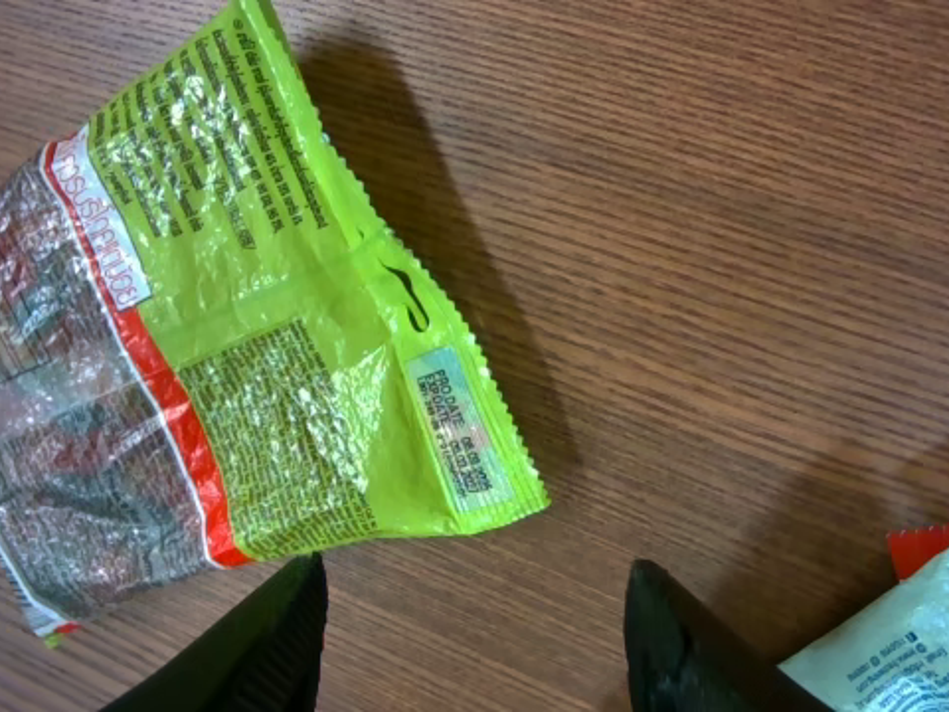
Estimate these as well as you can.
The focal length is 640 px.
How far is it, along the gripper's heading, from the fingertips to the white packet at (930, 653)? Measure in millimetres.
Around 17 mm forward.
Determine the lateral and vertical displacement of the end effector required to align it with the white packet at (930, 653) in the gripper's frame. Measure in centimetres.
It's 8.9 cm to the right and 3.3 cm down.
